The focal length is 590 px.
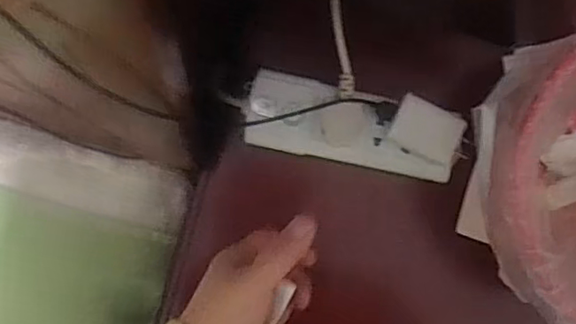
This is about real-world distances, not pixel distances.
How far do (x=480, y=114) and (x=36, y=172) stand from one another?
335 mm

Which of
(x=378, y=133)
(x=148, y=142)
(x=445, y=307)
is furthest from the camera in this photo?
(x=445, y=307)

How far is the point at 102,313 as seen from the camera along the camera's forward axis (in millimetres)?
498

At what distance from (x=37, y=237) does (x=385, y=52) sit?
33.3 cm

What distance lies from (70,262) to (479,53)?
0.401m

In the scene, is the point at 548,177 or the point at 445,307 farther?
the point at 445,307

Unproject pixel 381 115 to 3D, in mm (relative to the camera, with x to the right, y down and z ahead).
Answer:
(76, -38, 465)

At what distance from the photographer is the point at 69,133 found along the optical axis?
480 millimetres

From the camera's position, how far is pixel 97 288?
493mm

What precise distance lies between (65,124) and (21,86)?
0.042 metres

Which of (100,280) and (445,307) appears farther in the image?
(445,307)

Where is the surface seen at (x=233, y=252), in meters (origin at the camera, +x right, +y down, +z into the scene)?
(-0.035, 0.061, 0.393)

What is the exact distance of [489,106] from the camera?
0.414 meters

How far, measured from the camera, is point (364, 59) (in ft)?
1.795

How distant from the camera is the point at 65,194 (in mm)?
473

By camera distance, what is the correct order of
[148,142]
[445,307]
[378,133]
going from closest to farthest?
1. [378,133]
2. [148,142]
3. [445,307]

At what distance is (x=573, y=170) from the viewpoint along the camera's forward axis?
0.467m

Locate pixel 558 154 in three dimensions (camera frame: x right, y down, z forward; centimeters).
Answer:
(23.0, -0.7, 47.6)

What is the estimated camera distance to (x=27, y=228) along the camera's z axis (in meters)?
0.460

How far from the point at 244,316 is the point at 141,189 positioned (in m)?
0.188

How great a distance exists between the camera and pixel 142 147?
1.655ft

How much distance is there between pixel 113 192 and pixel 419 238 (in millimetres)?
424
